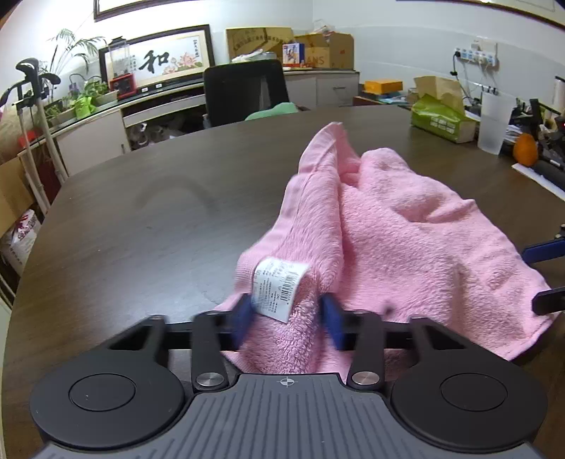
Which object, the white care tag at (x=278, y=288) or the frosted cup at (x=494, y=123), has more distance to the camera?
The frosted cup.
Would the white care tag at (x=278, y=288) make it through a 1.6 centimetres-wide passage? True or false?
False.
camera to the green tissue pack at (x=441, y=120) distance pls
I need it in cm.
47.7 centimetres.
